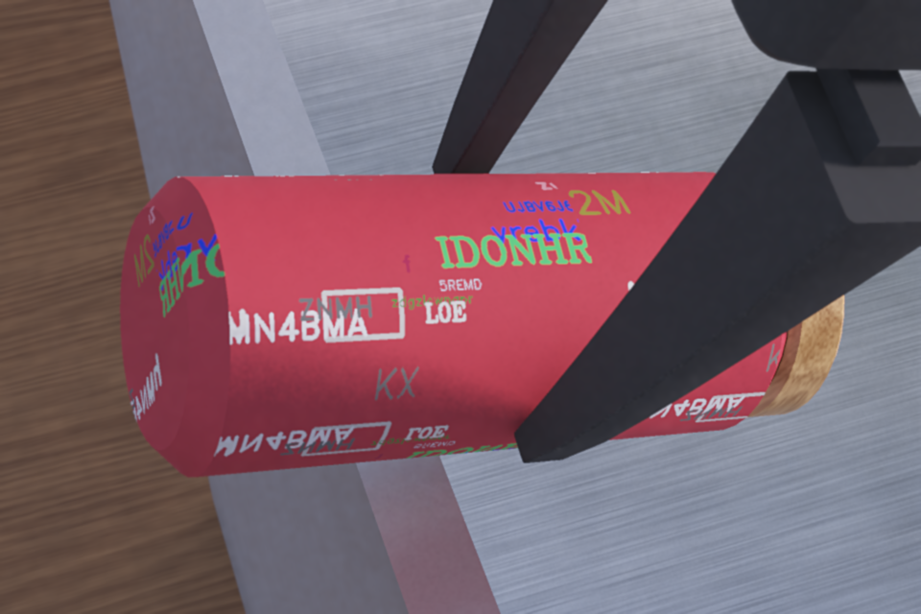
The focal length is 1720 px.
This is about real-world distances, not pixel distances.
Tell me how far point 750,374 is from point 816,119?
12.5cm

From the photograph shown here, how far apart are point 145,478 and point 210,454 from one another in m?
1.151

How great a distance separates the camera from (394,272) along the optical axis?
335 mm

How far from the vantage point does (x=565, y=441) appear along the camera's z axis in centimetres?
34.0

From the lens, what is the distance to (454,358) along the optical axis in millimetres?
341

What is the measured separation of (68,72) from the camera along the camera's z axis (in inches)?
68.82

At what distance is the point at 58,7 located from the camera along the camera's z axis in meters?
1.807

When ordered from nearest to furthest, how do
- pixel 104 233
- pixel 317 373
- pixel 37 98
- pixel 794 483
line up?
1. pixel 317 373
2. pixel 794 483
3. pixel 104 233
4. pixel 37 98

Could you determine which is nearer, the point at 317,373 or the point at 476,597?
the point at 317,373

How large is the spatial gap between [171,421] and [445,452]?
60 mm

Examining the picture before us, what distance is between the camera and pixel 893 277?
62.9 centimetres

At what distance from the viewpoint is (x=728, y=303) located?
0.929ft

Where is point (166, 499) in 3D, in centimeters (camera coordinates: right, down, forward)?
(-24.7, 16.1, 144.3)

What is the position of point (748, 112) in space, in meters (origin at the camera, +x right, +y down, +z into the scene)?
(0.114, -0.077, 0.679)

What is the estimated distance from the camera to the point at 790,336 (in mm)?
382

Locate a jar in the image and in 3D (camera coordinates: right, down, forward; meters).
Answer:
(402, 314), at (-0.011, 0.001, 0.334)

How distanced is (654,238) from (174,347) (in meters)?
0.104

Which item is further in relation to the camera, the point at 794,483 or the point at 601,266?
the point at 794,483
